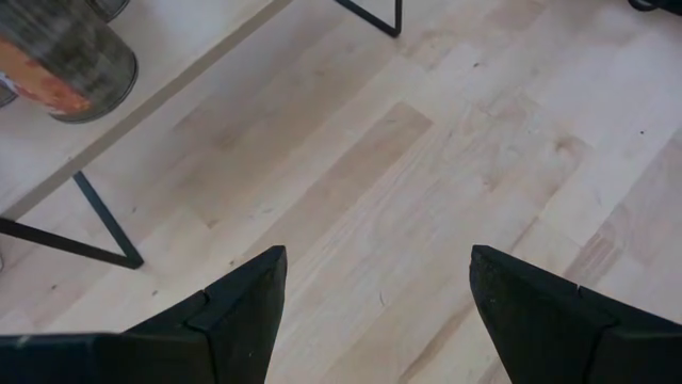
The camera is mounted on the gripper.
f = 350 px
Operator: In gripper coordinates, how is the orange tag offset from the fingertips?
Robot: Left by 202mm, up by 51mm, forward by 122mm.
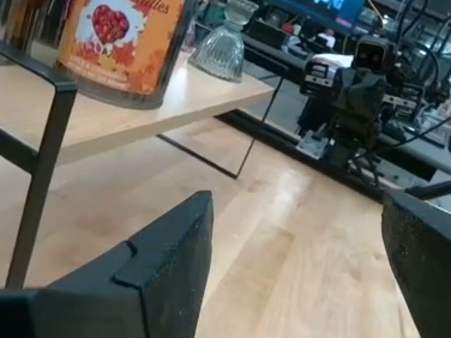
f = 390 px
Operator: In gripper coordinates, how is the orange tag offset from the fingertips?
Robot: Left by 89mm, up by 46mm, forward by 141mm.
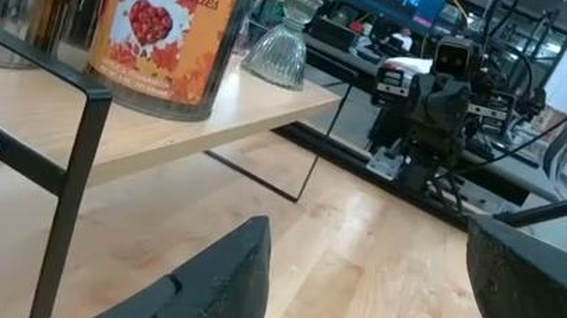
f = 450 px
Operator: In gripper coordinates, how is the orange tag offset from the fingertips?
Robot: Left by 90mm, up by 46mm, forward by 141mm.
